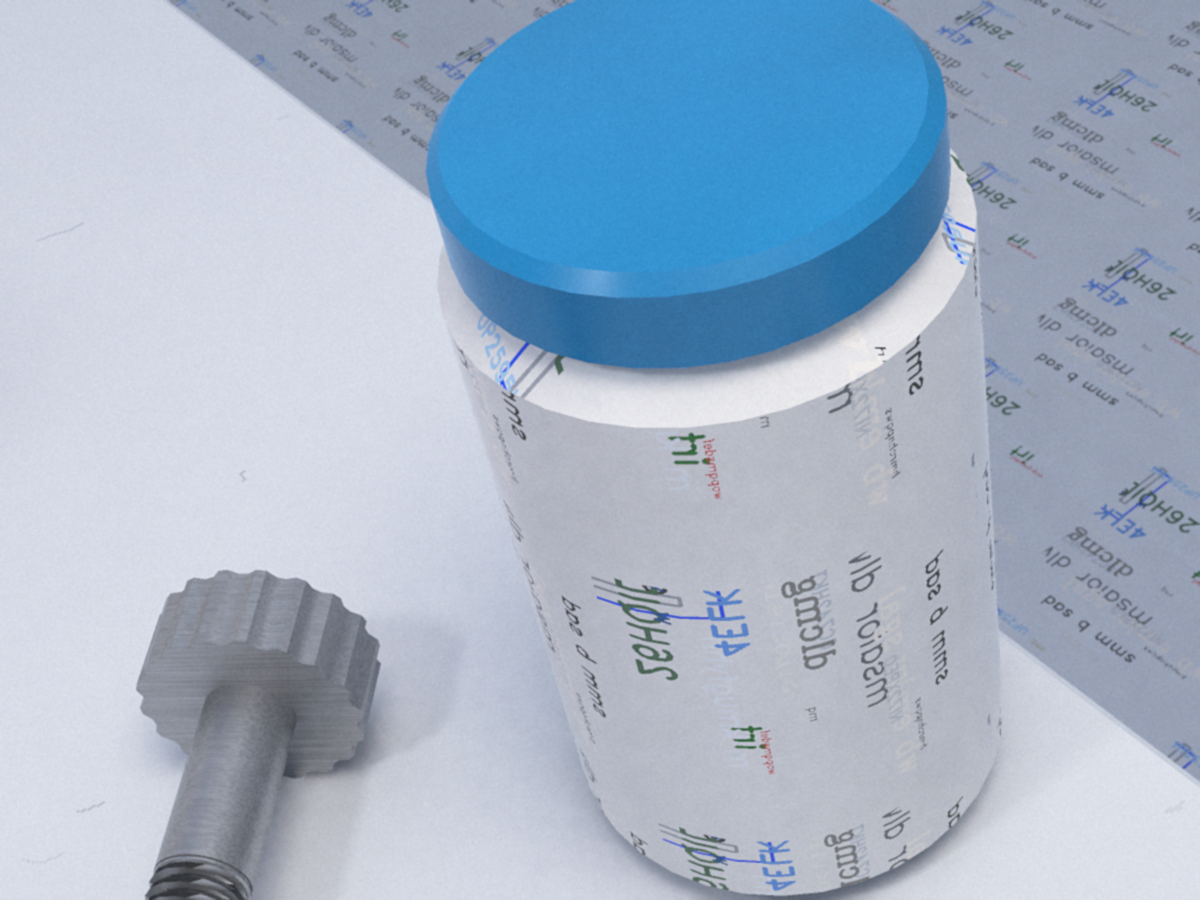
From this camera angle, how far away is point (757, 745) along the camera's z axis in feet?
0.92

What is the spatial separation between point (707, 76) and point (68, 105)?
30.1 cm

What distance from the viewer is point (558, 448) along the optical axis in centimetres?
24.5

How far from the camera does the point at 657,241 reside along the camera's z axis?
228 millimetres

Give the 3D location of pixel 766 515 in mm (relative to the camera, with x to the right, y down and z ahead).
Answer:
(20, 8, 246)

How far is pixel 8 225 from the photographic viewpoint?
47.5 cm

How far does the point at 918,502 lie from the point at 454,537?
0.14 metres

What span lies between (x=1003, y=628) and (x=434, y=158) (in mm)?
1281

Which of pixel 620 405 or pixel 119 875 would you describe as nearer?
pixel 620 405

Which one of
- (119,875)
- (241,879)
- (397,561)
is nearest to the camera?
(241,879)

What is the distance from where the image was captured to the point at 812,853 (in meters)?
0.30

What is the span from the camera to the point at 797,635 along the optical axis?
0.861ft

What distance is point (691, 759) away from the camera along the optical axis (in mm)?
285

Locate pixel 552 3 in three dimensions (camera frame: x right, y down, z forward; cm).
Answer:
(-5.1, -48.1, 216.3)

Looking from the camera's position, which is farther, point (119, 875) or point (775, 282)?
point (119, 875)

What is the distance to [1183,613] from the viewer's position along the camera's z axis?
145.8 centimetres

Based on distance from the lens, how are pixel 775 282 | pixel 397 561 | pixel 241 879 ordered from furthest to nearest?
1. pixel 397 561
2. pixel 241 879
3. pixel 775 282

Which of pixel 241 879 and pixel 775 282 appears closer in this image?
pixel 775 282

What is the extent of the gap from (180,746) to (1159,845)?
0.16 meters

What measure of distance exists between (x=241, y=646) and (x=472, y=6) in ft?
6.36

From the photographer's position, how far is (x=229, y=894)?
305mm

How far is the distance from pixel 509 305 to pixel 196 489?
0.593 feet

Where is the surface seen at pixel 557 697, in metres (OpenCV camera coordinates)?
(-0.007, 0.043, 0.348)
